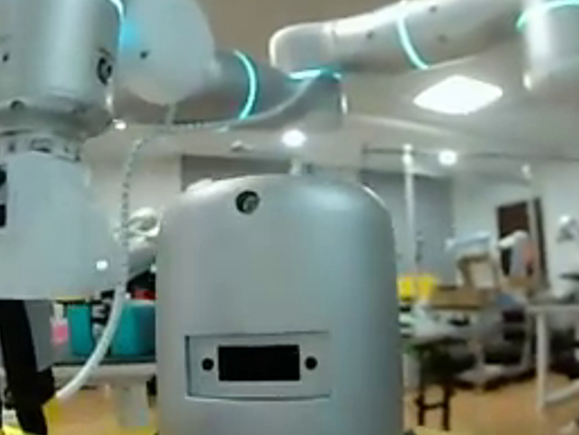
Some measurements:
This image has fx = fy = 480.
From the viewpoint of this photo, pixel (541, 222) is 4.84m away.
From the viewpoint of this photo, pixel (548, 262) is 4.66m away.
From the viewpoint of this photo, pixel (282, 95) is 0.57m away.
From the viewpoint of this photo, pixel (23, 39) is 0.21m away.
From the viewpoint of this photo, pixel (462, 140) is 4.94m away.
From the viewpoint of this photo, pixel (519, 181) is 5.29m away.
